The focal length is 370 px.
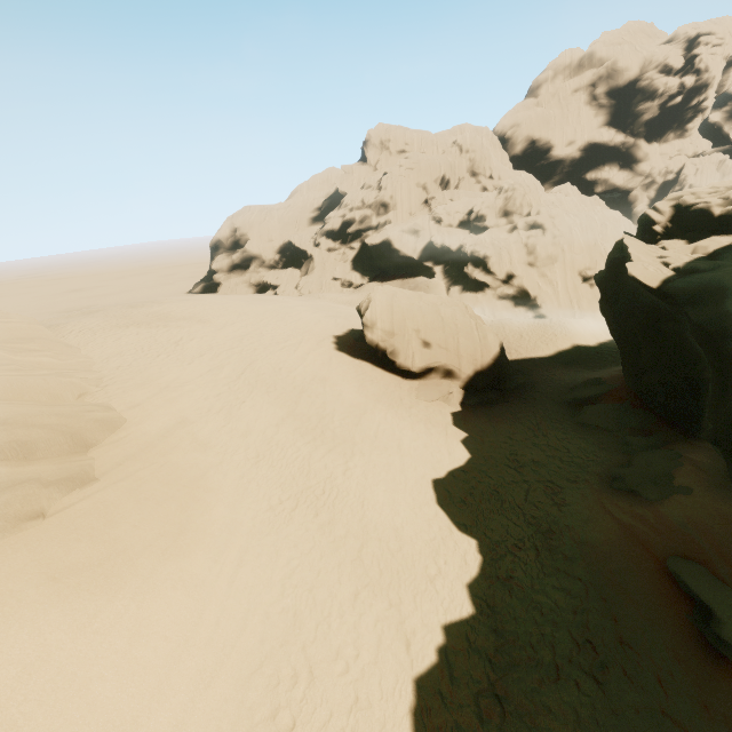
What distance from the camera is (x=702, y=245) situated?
569 inches

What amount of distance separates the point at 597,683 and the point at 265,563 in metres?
8.24

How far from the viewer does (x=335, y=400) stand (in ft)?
58.4

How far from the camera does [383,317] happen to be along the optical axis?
22.5 m

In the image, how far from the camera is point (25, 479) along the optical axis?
28.9ft

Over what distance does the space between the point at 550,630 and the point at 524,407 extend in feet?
42.9

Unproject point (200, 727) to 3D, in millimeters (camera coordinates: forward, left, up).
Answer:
(6906, 3119, -6831)

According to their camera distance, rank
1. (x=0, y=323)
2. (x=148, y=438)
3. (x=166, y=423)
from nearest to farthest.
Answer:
(x=148, y=438)
(x=166, y=423)
(x=0, y=323)

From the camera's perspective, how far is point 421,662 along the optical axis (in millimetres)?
8461

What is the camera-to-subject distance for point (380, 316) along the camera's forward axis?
891 inches

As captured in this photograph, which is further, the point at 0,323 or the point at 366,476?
the point at 0,323

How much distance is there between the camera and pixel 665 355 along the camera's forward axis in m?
15.3

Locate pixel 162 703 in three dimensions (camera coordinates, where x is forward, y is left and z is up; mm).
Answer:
(6941, 3850, -6410)

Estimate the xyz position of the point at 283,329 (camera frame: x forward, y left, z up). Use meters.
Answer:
(26.73, 6.06, 2.63)

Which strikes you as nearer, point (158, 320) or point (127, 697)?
point (127, 697)

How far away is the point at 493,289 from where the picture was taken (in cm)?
3891

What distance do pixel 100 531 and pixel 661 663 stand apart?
43.6ft

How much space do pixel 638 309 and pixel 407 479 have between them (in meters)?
12.5

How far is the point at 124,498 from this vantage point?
33.6 feet

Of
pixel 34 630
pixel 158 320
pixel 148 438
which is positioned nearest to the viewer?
pixel 34 630

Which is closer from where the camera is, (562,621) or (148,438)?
(562,621)

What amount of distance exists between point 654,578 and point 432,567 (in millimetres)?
5646

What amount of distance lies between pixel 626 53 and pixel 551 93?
13.1 m
